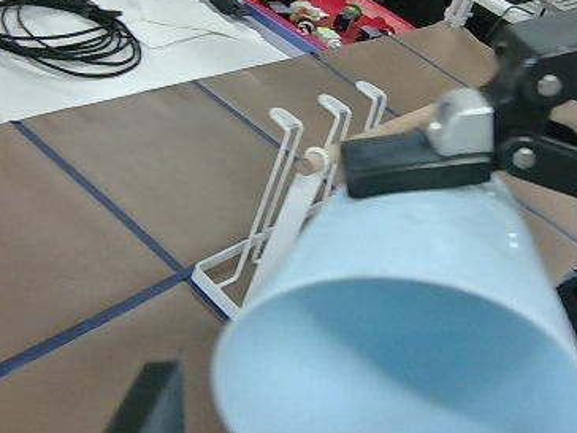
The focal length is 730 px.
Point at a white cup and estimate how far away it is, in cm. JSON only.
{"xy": [405, 354], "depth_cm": 19.7}
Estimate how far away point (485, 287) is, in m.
0.15
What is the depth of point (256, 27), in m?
1.27
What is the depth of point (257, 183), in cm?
77.0
